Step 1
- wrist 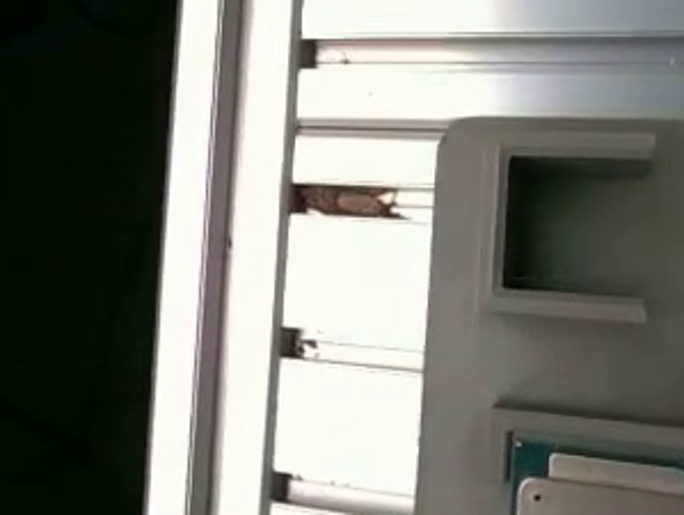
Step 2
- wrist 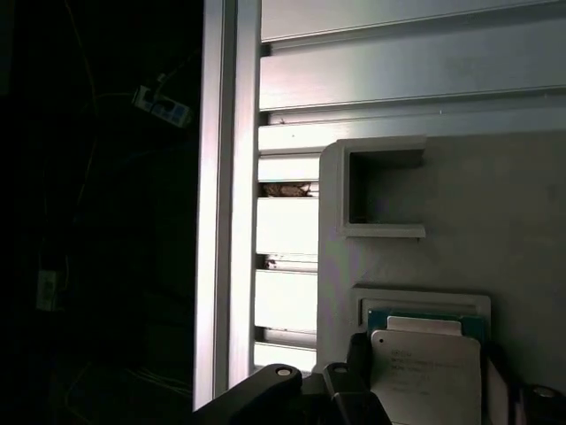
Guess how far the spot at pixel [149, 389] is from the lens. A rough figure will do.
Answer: Approx. 46 in
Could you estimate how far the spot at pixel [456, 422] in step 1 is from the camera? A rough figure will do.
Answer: Approx. 8 in
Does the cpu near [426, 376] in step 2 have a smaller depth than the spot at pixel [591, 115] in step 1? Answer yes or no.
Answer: Yes
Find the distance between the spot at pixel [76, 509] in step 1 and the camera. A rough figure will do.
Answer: Approx. 43 in
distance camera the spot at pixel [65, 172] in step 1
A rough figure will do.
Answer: Approx. 42 in
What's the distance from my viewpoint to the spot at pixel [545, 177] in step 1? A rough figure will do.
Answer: Approx. 8 in
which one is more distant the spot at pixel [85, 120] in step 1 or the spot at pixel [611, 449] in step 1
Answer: The spot at pixel [85, 120] in step 1
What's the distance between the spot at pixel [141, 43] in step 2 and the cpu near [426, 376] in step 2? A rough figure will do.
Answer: Approx. 53 in
